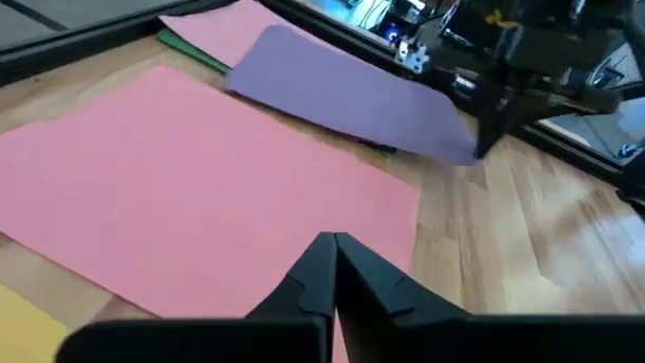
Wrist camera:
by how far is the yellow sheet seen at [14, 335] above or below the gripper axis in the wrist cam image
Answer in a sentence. Shift 6.4 cm down to line up.
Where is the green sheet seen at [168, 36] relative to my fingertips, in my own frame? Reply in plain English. 17.5 cm to the left, 8.9 cm up and 34.5 cm forward from the fingertips.
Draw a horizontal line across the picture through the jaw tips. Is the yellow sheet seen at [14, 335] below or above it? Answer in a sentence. The yellow sheet seen at [14, 335] appears below the jaw tips in the picture.
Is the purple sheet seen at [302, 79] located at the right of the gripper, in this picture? no
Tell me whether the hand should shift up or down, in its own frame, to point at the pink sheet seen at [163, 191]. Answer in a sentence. To aim directly at the pink sheet seen at [163, 191], the end effector must shift, in its own frame, down.
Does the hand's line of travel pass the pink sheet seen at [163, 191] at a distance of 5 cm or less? no
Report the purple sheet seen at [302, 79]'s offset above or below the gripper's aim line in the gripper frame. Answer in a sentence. In the gripper's frame, the vertical correction needed to align with the purple sheet seen at [302, 79] is 4.0 cm up.
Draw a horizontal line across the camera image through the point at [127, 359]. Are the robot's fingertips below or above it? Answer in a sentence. In the camera image, the robot's fingertips are above the point at [127, 359].
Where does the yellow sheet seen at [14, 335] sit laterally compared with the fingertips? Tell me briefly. Roughly 14.9 cm to the left.
